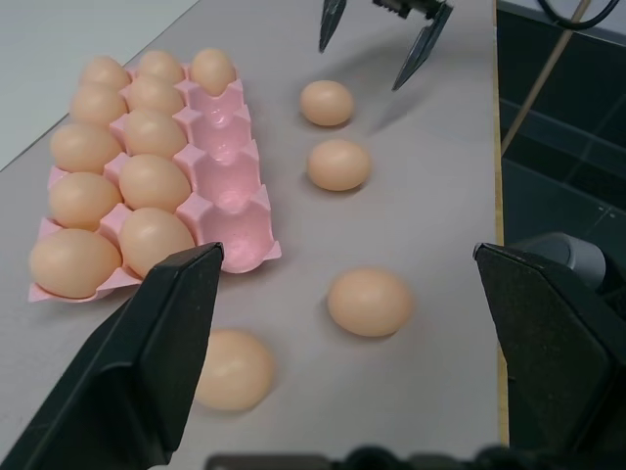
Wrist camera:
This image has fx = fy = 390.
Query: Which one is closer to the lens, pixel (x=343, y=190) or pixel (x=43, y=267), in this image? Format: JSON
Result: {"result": "pixel (x=43, y=267)"}
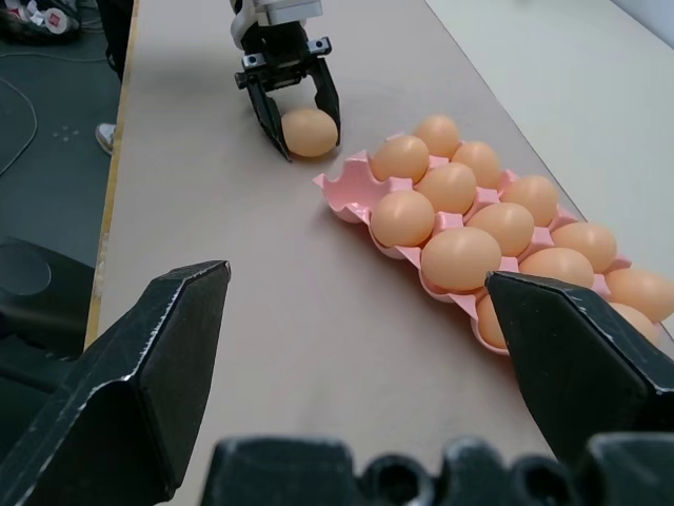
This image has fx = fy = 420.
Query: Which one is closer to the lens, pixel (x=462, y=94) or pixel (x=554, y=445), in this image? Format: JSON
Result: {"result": "pixel (x=554, y=445)"}
